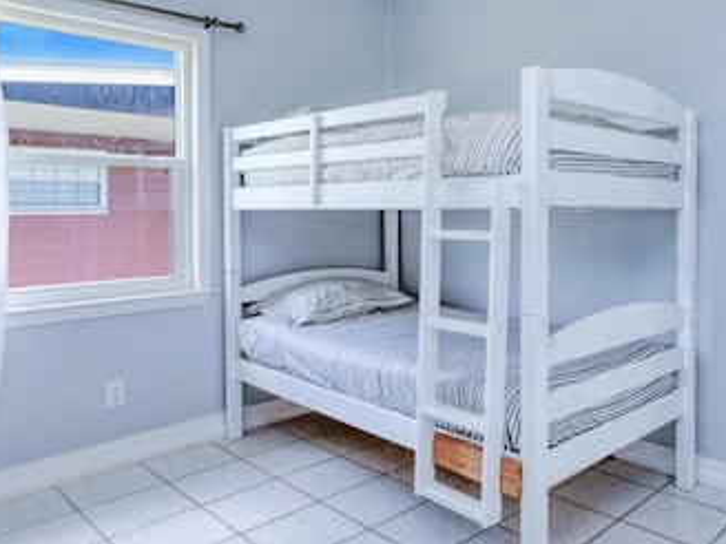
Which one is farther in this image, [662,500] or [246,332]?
[246,332]

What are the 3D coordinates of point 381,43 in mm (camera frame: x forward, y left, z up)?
(3907, -127, 1364)

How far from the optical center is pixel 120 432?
3204mm

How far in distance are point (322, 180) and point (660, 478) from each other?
1865 millimetres

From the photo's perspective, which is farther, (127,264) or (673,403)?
(127,264)

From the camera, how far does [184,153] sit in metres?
3.36

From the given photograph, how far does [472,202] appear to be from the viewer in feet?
6.78

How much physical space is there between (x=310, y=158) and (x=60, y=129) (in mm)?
1116

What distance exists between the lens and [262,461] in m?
3.13

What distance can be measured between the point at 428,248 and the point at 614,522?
1194mm

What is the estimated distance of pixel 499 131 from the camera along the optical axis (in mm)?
1991

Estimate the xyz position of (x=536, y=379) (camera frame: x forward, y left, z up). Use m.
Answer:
(1.85, -0.50, -0.31)

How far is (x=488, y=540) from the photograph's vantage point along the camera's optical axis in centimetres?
225

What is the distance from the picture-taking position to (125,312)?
318 centimetres

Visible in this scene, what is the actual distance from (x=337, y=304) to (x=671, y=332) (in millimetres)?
1547

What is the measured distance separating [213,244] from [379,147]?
1.29 m

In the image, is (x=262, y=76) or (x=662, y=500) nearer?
(x=662, y=500)

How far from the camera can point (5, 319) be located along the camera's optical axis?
9.39 ft

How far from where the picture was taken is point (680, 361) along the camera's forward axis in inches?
94.4

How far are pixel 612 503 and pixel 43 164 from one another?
2.70m

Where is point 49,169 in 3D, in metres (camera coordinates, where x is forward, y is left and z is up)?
(3.08, 1.29, 0.45)
